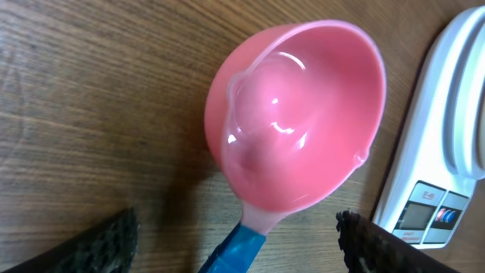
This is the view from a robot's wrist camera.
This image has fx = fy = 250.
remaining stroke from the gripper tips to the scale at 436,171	9.3 cm
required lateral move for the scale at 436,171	Right
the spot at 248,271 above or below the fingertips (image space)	Below
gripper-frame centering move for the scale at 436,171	Right by 15.7 cm and down by 3.9 cm
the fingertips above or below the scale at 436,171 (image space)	Below
